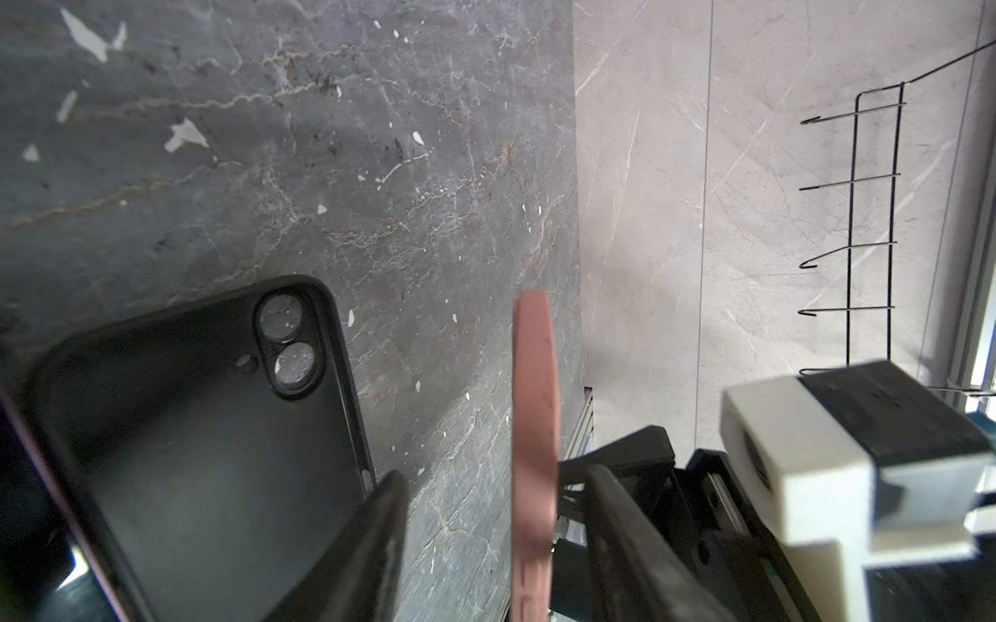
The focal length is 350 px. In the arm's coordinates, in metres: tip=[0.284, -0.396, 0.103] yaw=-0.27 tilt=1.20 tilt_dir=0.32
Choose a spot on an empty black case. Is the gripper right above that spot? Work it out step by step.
Empty black case: pixel (205, 432)
Spot straight below the gripper: (296, 450)
Gap right in the picture ~ -0.030 m
Gap up in the picture ~ 0.014 m
Picture right, in the arm's axes = (cos(yaw), sin(yaw)) = (cos(-0.27), sin(-0.27)) = (0.964, -0.267)
Picture up, in the arm's axes = (-sin(yaw), cos(yaw)) = (0.267, 0.964)
Move = gap right * picture right + gap up * picture up = -0.030 * (0.964, -0.267) + 0.014 * (0.267, 0.964) = (-0.025, 0.022) m
Goal = tip + move = (0.284, -0.396) + (-0.025, 0.022) = (0.259, -0.374) m
Length of the move = sqrt((-0.025)**2 + 0.022**2) = 0.033 m
Lined up (within 0.02 m)? 0.033 >= 0.02, so no
